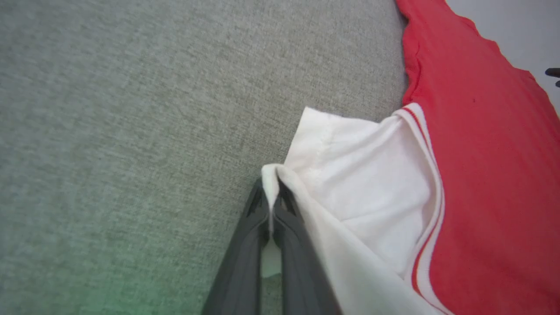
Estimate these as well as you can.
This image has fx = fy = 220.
point (454, 60) camera range	18 centimeters
point (316, 101) range from camera	11 centimeters
point (211, 120) depth from viewpoint	9 centimeters
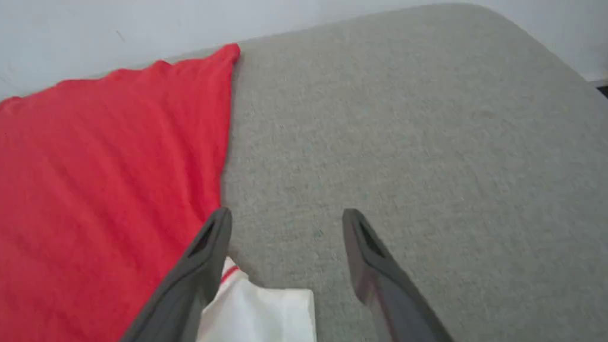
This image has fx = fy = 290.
point (281, 113) camera range	27 centimeters
point (410, 149) range from camera	23 centimeters
point (56, 67) depth from viewpoint	51 centimeters
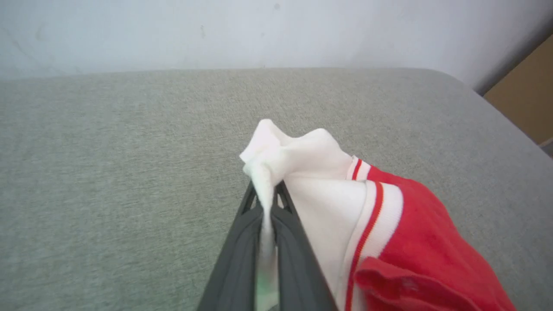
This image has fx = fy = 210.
point (432, 60) camera range	56 centimeters
point (144, 278) range from camera	12 centimeters
point (54, 250) depth from viewpoint	12 centimeters
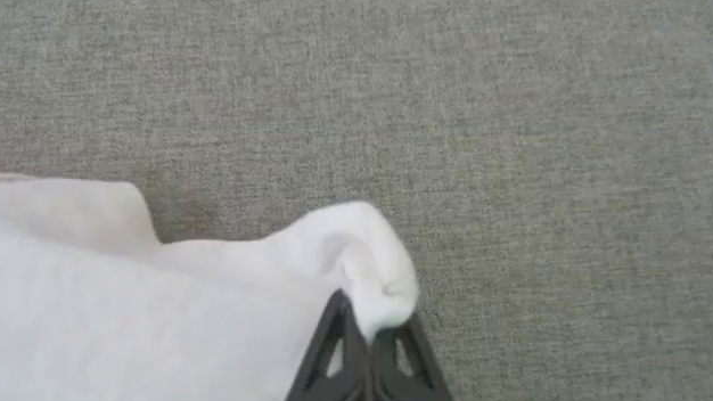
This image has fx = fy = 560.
point (630, 187) camera range	15 centimeters
point (550, 177) range from camera	16 centimeters
point (107, 97) depth from viewpoint	16 centimeters
